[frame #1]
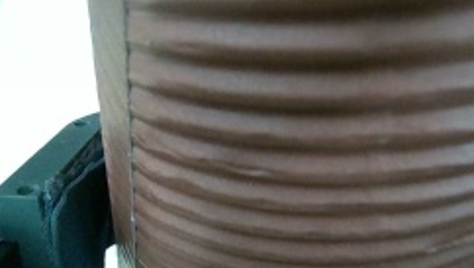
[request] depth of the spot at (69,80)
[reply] Roughly 150 mm.
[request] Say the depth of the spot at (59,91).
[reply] Roughly 150 mm.
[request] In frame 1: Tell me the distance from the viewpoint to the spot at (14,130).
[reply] Roughly 147 mm.
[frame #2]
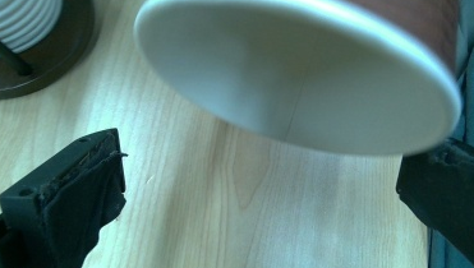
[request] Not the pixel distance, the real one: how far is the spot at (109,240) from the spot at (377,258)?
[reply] Roughly 159 mm.
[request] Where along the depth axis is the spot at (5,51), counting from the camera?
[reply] Roughly 128 mm.
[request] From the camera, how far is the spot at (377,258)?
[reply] Roughly 173 mm.
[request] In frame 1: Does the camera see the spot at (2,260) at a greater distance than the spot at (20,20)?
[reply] No.
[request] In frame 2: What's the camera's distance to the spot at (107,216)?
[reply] Roughly 78 mm.
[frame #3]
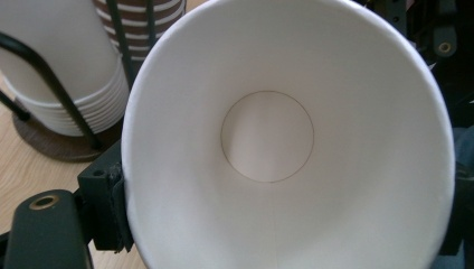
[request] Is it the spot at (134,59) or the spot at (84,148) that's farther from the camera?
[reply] The spot at (134,59).
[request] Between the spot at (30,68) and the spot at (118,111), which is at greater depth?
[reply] The spot at (118,111).
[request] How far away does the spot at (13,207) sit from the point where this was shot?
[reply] Roughly 178 mm.
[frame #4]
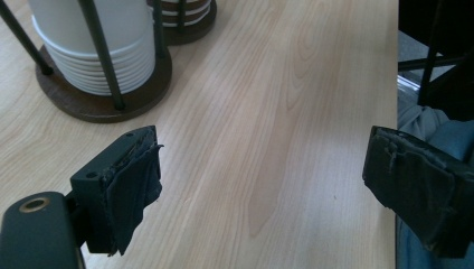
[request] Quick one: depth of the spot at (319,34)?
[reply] Roughly 313 mm.
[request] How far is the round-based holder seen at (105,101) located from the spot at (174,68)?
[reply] Roughly 73 mm.
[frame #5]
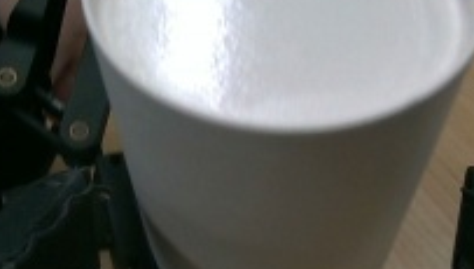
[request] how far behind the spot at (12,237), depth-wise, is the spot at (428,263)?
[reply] Roughly 167 mm.
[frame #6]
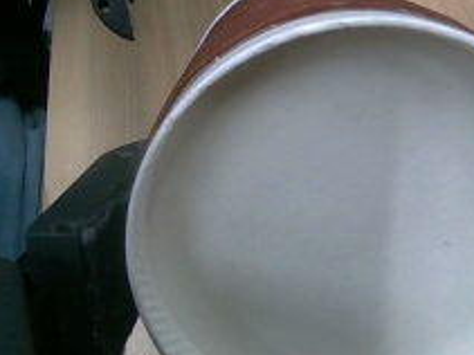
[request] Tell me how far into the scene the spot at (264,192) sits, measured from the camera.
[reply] Roughly 71 mm.
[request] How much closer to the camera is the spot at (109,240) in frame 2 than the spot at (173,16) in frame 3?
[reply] 73 mm.
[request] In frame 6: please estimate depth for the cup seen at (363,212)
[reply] Roughly 70 mm.
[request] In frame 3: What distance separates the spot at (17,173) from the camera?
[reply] Roughly 189 mm.
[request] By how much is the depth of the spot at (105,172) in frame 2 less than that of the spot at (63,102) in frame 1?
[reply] 75 mm.
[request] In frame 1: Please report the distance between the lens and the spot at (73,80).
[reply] Roughly 151 mm.
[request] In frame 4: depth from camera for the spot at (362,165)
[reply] Roughly 238 mm.
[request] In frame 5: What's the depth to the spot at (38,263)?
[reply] Roughly 70 mm.
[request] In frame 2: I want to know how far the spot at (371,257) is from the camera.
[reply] Roughly 172 mm.
